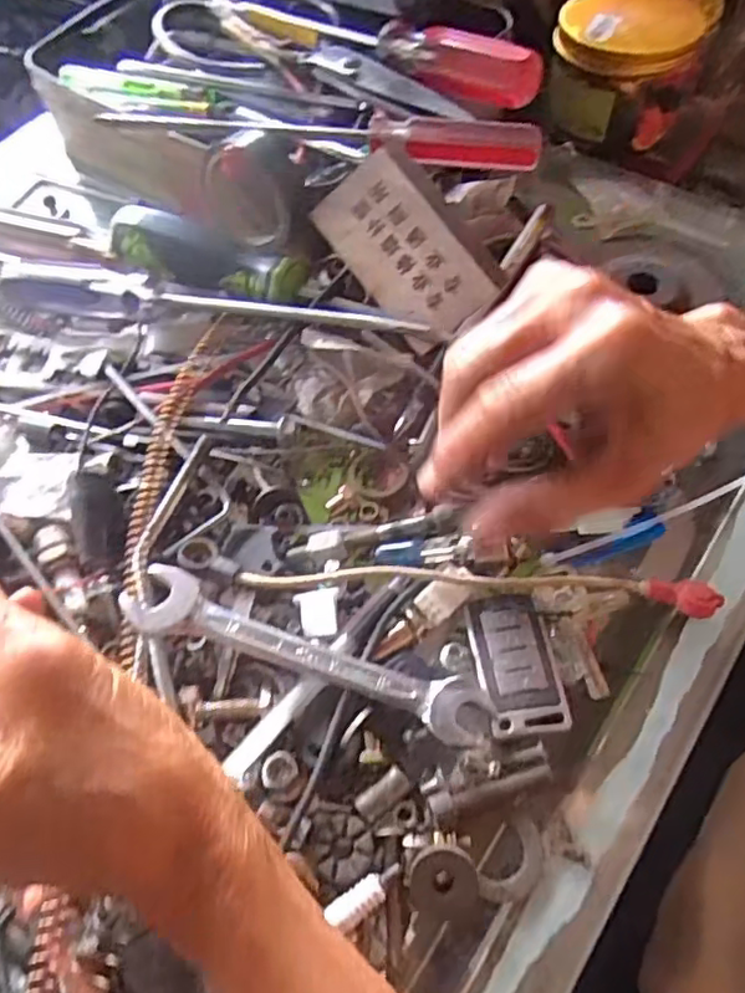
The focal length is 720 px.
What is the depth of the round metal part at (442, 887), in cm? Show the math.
Edges: (441, 842), (441, 922)
True size across the view ≈ 2.8 cm
Size in the image = 922 − 842 = 80 px
Distance = focal length × true size ÷ size in the image = 720 × 2.8 ÷ 80 = 25.2 cm
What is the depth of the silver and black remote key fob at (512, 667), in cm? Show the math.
Edges: (493, 597), (537, 736)
True size across the view ≈ 5.8 cm
Size in the image = √((537 − 493)² + (736 − 597)²) = 146 px
Distance = focal length × true size ÷ size in the image = 720 × 5.8 ÷ 146 = 28.6 cm
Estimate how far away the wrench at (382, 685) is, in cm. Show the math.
Edges: (123, 594), (490, 727)
True size across the view ≈ 15.2 cm
Size in the image = √((490 − 123)² + (727 − 594)²) = 390 px
Distance = focal length × true size ÷ size in the image = 720 × 15.2 ÷ 390 = 28.1 cm
